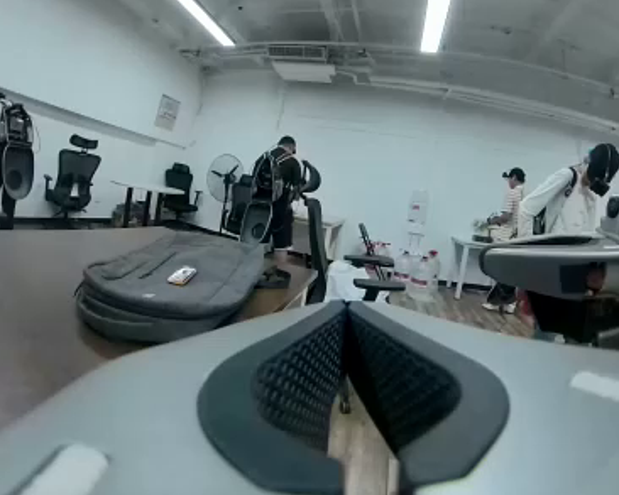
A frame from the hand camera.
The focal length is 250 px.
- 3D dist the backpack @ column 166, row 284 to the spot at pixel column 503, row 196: 4.00 m.
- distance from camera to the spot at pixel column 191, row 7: 1.82 m.
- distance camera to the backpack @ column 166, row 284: 0.54 m.
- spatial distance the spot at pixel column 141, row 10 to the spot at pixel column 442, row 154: 4.73 m.
